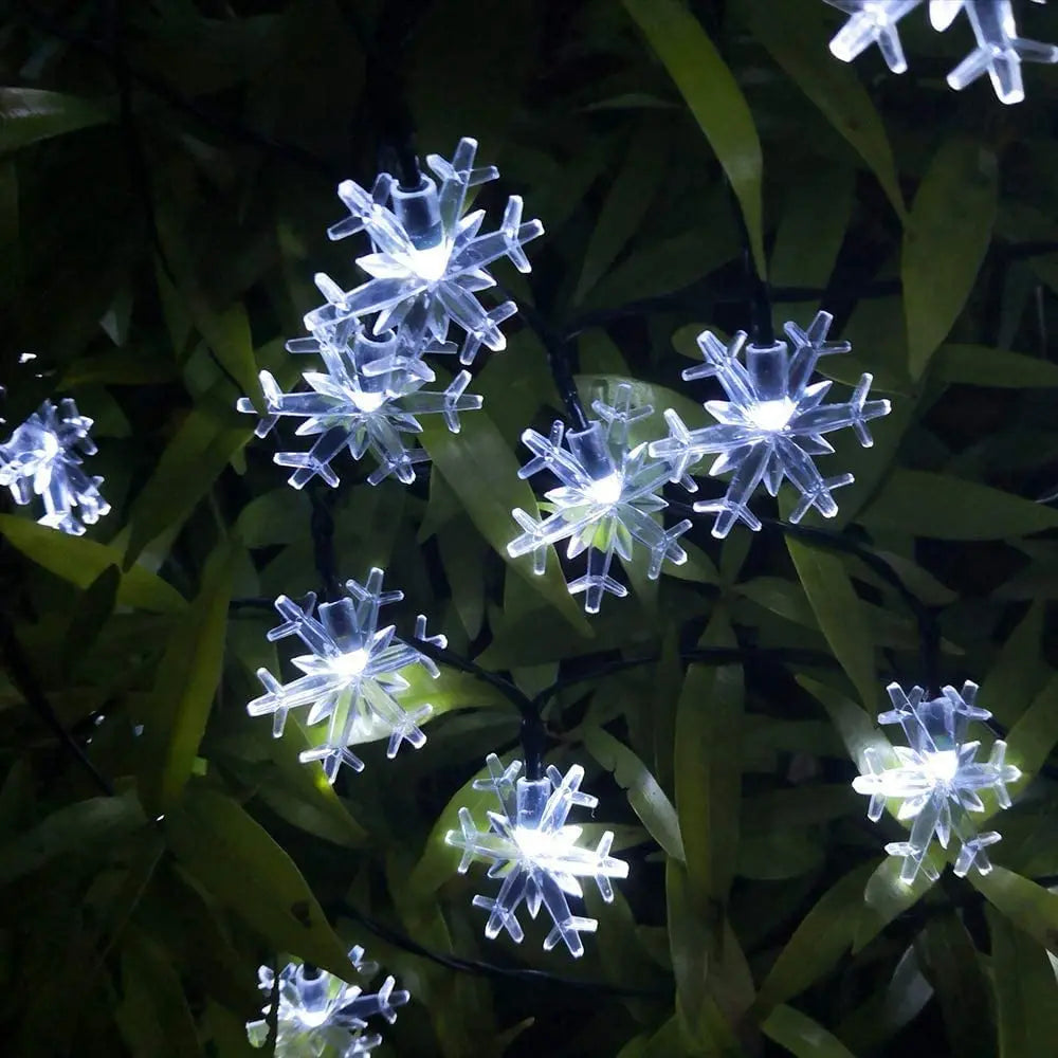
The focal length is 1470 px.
Does the solar string light located at (766, 422) fit in 0.8 in of space side to side? Reply YES or NO.
Answer: NO
Teleop here, how wide is the green leaf located at (187, 683) so I can set the jaws (inches)?
Answer: around 0.5 in
how far between the solar string light located at (766, 422) and the green leaf located at (187, 683)
Give it in inches.
Answer: around 5.4 in
